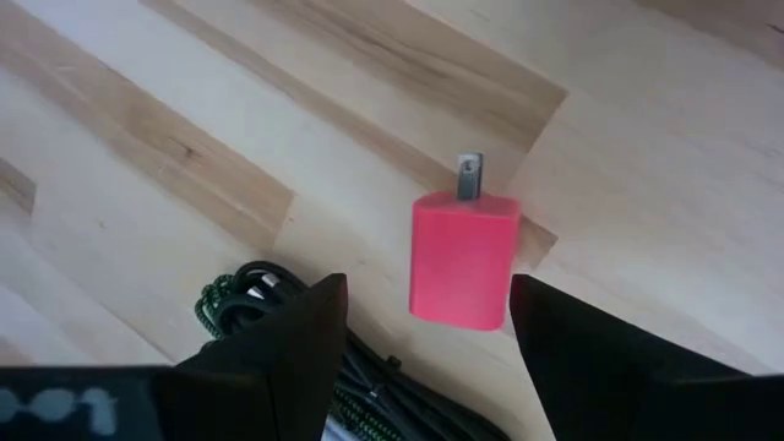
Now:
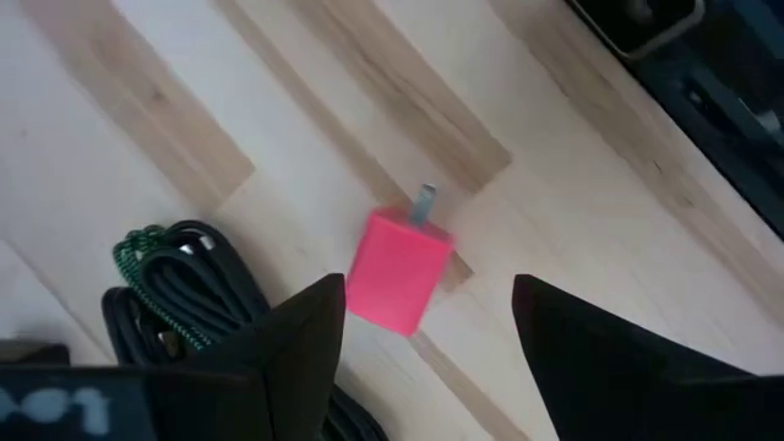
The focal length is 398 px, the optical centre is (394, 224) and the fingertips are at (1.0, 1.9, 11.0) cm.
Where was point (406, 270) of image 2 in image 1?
[469, 257]
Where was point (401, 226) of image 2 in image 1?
[449, 209]
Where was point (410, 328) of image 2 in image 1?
[494, 321]
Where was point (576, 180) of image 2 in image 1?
[658, 90]
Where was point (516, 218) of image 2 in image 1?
[590, 160]
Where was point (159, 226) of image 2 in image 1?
[228, 274]
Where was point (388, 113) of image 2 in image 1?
[408, 90]
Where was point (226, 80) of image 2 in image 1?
[241, 115]
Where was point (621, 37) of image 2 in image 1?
out of view
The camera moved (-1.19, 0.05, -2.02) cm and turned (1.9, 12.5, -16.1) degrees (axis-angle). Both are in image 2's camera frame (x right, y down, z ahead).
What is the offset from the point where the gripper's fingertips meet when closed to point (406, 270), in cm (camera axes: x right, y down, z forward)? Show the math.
Match in image 1: (469, 257)
Lens distortion: small
With the camera's turn undone = (469, 257) rotated by (-1.9, -12.5, 16.1) degrees = (369, 277)
Disparity in x = 369 - 406 = -37 px
Pixels from centre = 369 - 394 = -25 px
Depth = (focal length × move right - pixels from centre × move ahead) / disparity = (398 × (-1.19) - (-25) × (-2.02)) / (-37) = (-473.62 - 50.5) / (-37) = -524.12 / (-37) = 14.2 cm
Right of the camera = (x - centre x) × depth / focal length = (406 - 394) × 14.2 / 398 = 0.4 cm
Down from the camera = (y - centre y) × depth / focal length = (270 - 224) × 14.2 / 398 = 1.6 cm
Offset = (right, down, depth) - fingertips = (0.4, 1.6, 14.2) - (1.0, 1.9, 11.0) = (-0.6, -0.3, 3.2) cm
Between the fingers? no
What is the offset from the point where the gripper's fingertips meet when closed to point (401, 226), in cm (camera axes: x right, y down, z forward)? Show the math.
Match in image 1: (449, 209)
Lens distortion: small
With the camera's turn undone = (449, 209) rotated by (-1.9, -12.5, 16.1) degrees = (363, 226)
Disparity in x = 363 - 401 = -38 px
Pixels from centre = 363 - 394 = -31 px
Depth = (focal length × move right - pixels from centre × move ahead) / disparity = (398 × (-1.19) - (-31) × (-2.02)) / (-38) = (-473.62 - 62.62) / (-38) = -536.24 / (-38) = 14.1 cm
Right of the camera = (x - centre x) × depth / focal length = (401 - 394) × 14.1 / 398 = 0.2 cm
Down from the camera = (y - centre y) × depth / focal length = (226 - 224) × 14.1 / 398 = 0.1 cm
Offset = (right, down, depth) - fingertips = (0.2, 0.1, 14.1) - (1.0, 1.9, 11.0) = (-0.8, -1.8, 3.1) cm
Between the fingers? no
